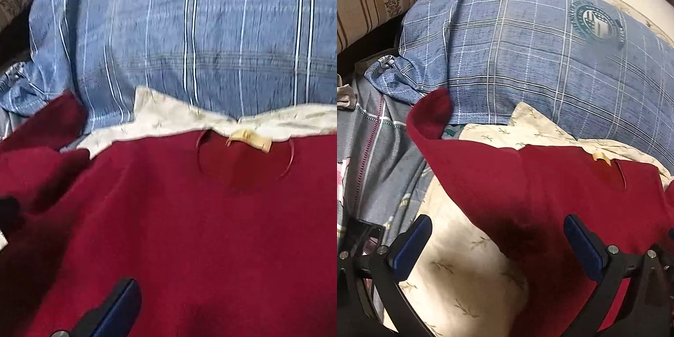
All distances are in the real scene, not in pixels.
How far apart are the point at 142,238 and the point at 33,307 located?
10.8cm

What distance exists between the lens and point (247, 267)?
16.0 centimetres

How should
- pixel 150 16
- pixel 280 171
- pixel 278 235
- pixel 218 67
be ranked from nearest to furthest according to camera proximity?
pixel 278 235, pixel 280 171, pixel 218 67, pixel 150 16

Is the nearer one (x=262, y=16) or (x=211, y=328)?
(x=211, y=328)

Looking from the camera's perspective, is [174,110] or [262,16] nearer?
[262,16]

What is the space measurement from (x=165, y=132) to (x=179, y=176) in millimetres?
115

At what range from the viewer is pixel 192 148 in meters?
0.288

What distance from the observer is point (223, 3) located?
1.023ft

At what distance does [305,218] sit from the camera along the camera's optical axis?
0.566 ft

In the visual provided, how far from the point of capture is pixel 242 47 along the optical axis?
31.3cm

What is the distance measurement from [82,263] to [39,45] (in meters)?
0.529

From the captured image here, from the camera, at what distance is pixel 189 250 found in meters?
0.186

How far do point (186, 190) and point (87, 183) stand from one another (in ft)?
0.352

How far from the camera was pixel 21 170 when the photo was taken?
0.267m

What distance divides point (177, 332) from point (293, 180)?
154 mm

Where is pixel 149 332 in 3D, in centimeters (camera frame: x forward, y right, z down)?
(14.3, -1.7, 9.7)

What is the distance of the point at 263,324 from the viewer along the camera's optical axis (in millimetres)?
125

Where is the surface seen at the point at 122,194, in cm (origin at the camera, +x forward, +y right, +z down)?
(24.3, -4.2, 2.2)

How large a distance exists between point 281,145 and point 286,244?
0.131 metres

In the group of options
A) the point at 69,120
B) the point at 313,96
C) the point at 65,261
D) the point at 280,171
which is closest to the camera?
the point at 65,261

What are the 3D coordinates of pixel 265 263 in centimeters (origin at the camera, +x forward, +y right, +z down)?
(15.7, 6.0, 6.1)

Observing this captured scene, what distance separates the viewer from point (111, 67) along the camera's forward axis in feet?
1.398

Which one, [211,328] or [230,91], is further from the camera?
[230,91]
